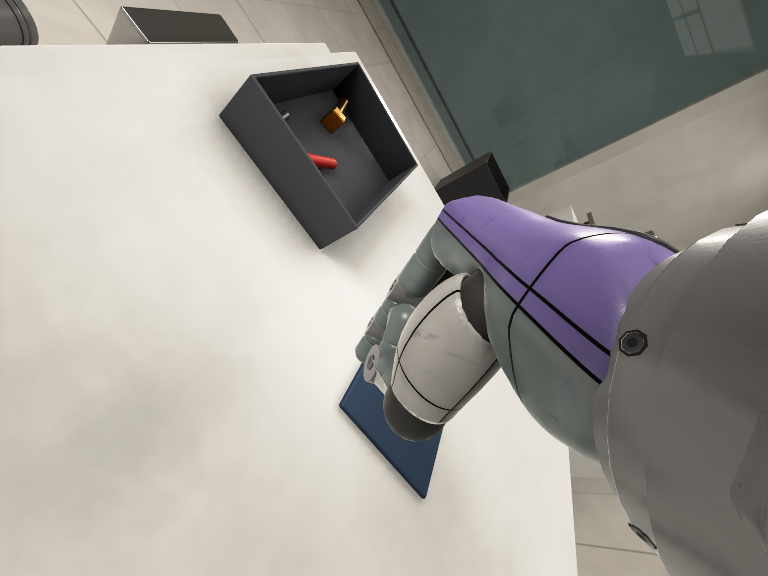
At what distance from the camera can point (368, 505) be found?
9.31 inches

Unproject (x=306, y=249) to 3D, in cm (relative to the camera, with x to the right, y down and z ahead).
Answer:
(-6.2, -3.1, 26.6)

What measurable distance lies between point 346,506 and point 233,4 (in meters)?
2.117

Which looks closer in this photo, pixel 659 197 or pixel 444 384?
pixel 444 384

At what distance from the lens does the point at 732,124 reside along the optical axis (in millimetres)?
2569

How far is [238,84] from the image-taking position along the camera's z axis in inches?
10.39

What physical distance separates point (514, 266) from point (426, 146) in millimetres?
3161

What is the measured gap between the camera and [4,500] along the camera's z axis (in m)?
0.117

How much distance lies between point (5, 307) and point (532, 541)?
0.530 meters

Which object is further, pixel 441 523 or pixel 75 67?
pixel 441 523

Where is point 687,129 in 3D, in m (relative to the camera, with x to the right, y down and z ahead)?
(2.445, -1.277, 2.676)

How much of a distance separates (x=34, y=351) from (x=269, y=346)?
106 mm

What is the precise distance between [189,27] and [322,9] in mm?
2614

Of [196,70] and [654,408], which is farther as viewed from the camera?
[196,70]

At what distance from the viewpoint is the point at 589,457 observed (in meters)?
0.061

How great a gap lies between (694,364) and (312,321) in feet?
0.751

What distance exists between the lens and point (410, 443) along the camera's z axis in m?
0.283

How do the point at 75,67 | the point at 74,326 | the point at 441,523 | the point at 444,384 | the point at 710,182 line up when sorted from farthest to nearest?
the point at 710,182 → the point at 441,523 → the point at 75,67 → the point at 74,326 → the point at 444,384

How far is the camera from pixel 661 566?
168.7 cm

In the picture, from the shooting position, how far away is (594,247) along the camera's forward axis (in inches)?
2.55

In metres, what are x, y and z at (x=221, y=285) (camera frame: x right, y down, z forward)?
(-0.099, -0.002, 0.202)

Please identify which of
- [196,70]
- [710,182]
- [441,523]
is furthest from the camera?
[710,182]

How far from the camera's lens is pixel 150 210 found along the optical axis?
0.604 ft
